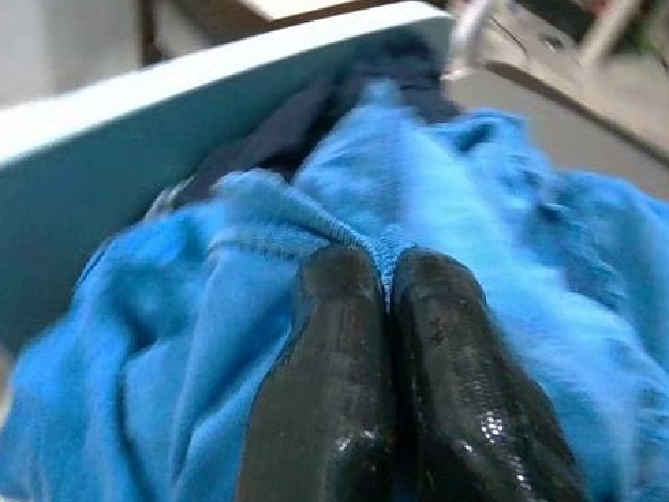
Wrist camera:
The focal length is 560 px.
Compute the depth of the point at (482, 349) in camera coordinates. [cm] Estimated at 6.6 cm.
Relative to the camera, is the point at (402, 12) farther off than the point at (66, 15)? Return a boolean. False
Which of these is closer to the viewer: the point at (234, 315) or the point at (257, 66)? The point at (234, 315) sits closer.
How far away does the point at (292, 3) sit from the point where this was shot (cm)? I'd estimate 83.6 cm.
